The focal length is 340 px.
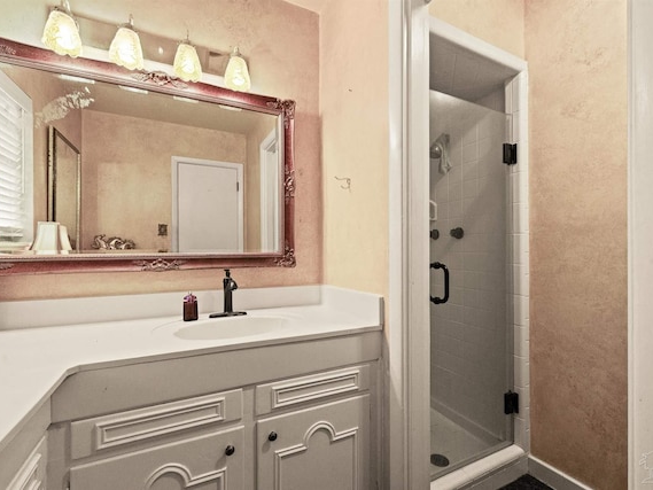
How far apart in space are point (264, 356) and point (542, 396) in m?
1.47

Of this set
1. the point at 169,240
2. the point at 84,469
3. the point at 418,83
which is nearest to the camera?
the point at 84,469

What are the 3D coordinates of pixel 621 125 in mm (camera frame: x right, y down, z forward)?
(1225, -495, 1387)

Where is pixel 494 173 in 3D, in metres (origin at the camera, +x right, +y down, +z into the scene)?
(0.93, -0.39, 1.88)

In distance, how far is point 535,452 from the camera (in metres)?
1.72

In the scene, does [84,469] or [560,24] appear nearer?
[84,469]

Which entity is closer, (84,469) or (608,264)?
(84,469)

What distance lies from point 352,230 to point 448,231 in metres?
0.83

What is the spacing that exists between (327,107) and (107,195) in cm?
110

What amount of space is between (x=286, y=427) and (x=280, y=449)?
69 millimetres

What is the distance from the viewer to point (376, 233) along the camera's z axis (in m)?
1.37

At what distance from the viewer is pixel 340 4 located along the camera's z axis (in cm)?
169

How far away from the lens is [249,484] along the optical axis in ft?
3.64

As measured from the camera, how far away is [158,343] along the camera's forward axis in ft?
3.55

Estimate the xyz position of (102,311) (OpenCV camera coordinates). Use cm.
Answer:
(-90, 27, 141)

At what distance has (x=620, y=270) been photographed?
1408mm

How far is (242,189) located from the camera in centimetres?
169

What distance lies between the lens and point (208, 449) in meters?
1.05

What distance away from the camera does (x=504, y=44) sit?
5.64 feet

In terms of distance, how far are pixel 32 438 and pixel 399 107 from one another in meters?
1.38

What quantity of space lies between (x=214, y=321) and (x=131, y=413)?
0.50 m

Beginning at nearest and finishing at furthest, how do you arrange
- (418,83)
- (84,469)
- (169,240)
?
(84,469) < (418,83) < (169,240)

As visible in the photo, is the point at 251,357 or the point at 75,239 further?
the point at 75,239
